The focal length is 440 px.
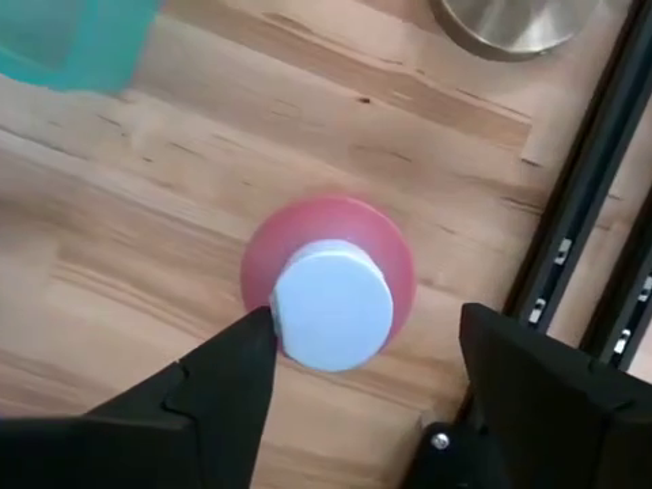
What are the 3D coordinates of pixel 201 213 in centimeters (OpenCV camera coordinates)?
(-7.1, -1.7, 25.4)

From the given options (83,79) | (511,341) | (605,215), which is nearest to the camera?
(511,341)

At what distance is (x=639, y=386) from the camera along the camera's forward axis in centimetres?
6.4

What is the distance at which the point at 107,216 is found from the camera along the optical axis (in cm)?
25.3

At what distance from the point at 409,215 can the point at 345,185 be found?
0.135 feet

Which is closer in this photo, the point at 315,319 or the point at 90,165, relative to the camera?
the point at 315,319

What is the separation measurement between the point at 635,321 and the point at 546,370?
0.230 metres

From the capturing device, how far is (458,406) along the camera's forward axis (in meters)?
0.273

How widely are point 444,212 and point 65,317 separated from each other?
231 millimetres

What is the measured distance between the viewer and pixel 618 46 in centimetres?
24.1

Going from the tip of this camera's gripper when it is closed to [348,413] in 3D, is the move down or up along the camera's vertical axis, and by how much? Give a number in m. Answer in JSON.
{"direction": "down", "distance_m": 0.086}

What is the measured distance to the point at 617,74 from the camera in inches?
9.21

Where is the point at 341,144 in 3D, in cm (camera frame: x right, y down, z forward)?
(0.9, -5.7, 24.9)

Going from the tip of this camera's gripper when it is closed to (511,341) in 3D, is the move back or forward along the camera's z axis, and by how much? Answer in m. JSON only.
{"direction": "back", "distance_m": 0.028}

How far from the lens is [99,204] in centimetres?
25.2

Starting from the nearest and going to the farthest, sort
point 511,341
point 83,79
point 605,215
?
point 511,341 → point 83,79 → point 605,215

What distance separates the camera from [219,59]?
0.792 feet

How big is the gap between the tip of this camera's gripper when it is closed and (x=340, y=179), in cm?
15.4

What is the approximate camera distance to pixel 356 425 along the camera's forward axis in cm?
27.3

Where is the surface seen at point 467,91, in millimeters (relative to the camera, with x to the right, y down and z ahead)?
(80, -86, 246)

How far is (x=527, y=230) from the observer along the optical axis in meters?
0.258

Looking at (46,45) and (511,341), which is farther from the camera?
(46,45)

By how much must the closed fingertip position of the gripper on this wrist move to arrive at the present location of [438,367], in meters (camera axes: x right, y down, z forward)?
(0.056, 0.057, 0.160)

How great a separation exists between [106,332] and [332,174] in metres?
0.162

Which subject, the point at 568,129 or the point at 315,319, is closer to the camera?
the point at 315,319

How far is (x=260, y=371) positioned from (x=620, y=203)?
255 mm
